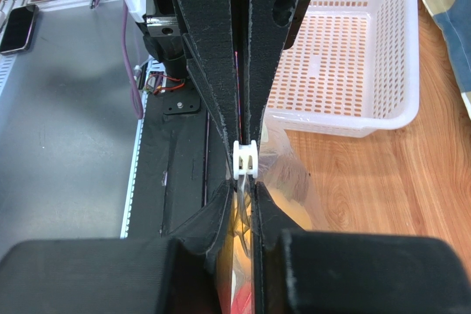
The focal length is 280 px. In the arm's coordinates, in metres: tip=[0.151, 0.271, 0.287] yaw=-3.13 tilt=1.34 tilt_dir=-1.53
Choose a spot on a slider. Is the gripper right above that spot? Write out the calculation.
Slider: at (245, 159)
Spot straight below the gripper: (239, 188)
Offset right in the image ≈ 0.007 m
Offset up in the image ≈ 0.002 m
Image right, in the arm's axes = (cos(yaw), sin(yaw)) = (cos(-3.13), sin(-3.13)) = (-1.000, -0.012)
Image up, in the arm's axes = (-sin(yaw), cos(yaw)) = (0.012, -1.000)
Move = offset right × image right + offset up × image up = 0.007 × (-1.000, -0.012) + 0.002 × (0.012, -1.000) = (-0.007, -0.002) m
Goal = tip + move = (0.151, 0.271) + (-0.007, -0.002) = (0.144, 0.269) m
Distance to move = √((-0.007)² + (-0.002)²) = 0.007 m
Lined up (within 0.02 m)? 0.007 < 0.02, so yes
